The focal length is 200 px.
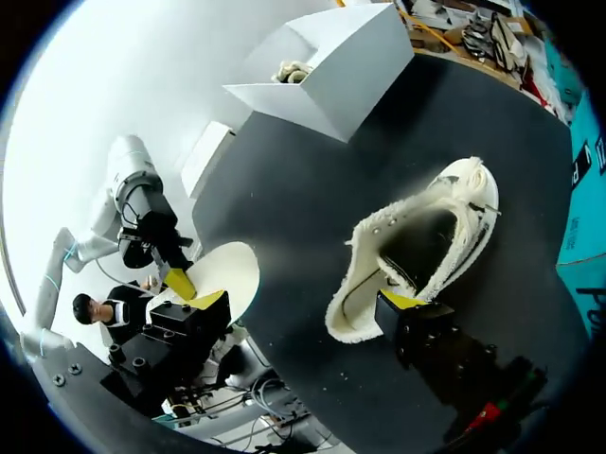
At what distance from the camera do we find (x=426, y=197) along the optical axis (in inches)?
5.98

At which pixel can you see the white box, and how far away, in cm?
(331, 66), 20.5 cm

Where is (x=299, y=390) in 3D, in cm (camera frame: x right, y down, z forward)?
(-0.7, 27.4, 24.7)

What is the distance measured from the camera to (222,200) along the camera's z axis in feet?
1.603

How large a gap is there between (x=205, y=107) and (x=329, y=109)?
124.3 centimetres

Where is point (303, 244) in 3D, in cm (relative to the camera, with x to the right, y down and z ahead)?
(-0.1, 3.1, 31.4)

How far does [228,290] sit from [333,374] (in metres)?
0.198

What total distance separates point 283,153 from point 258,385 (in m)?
1.095

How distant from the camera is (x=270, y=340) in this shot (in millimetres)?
304

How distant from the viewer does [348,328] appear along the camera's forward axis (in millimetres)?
217

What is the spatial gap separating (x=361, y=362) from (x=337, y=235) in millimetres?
188

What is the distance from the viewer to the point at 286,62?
1.130ft

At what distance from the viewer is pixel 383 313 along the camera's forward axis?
9.5 centimetres

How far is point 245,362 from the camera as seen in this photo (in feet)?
2.731

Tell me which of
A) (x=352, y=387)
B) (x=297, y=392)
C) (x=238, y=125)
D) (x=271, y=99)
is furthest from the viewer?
(x=238, y=125)

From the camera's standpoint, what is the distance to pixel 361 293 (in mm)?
232

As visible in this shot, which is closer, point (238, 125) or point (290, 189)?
point (290, 189)

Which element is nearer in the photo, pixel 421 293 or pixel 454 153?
pixel 421 293

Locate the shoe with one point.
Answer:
[417, 246]
